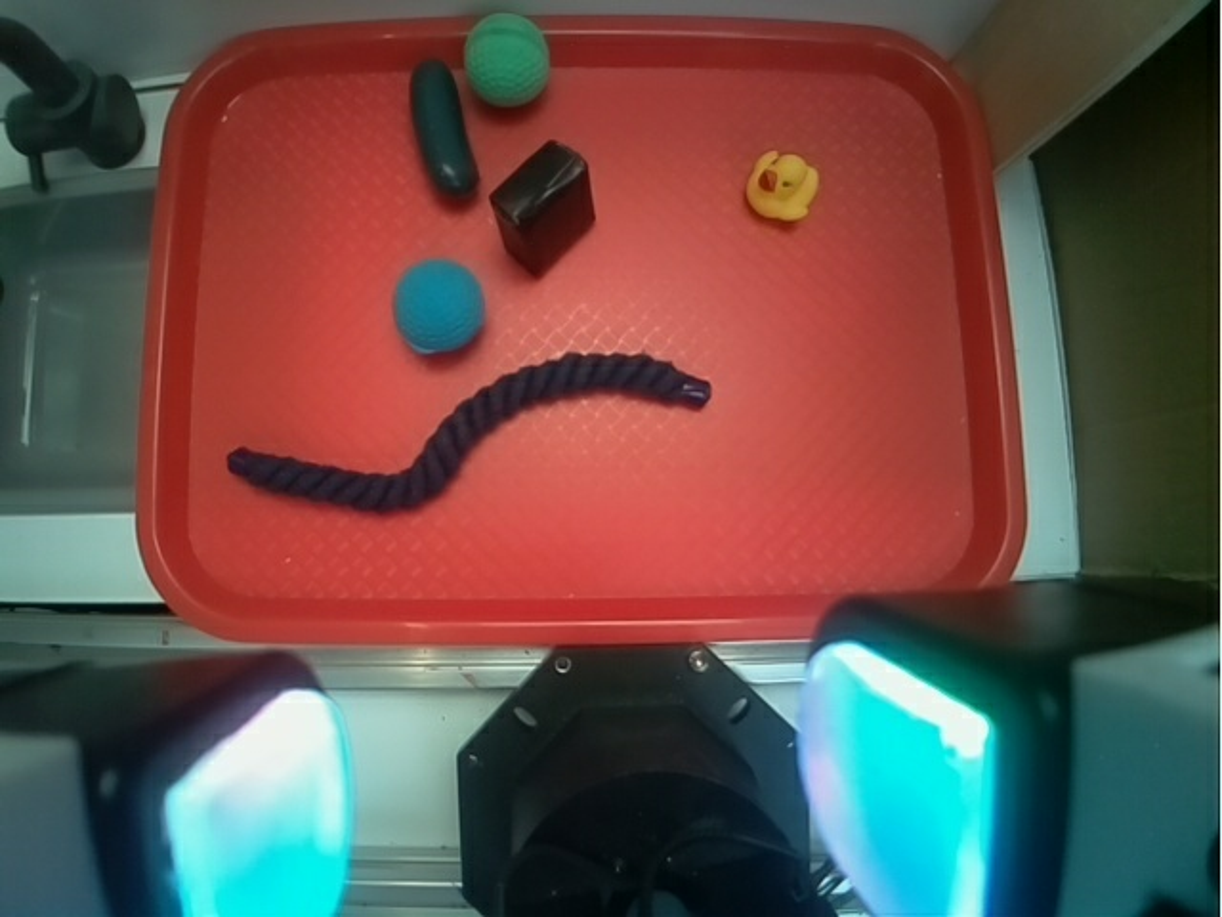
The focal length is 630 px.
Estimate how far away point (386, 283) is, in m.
0.300
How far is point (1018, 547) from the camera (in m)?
0.286
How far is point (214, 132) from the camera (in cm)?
30.6
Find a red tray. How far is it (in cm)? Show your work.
Position in the image: (860, 383)
Opposite edges: (146, 331), (1009, 331)
Size in the image = 1009 − 146 = 863 px
Actual size ≈ 41.0 cm
Depth = focal length × actual size / size in the image = 630 × 41.0 / 863 = 29.9 cm
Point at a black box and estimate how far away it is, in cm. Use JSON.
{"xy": [545, 203], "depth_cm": 26.2}
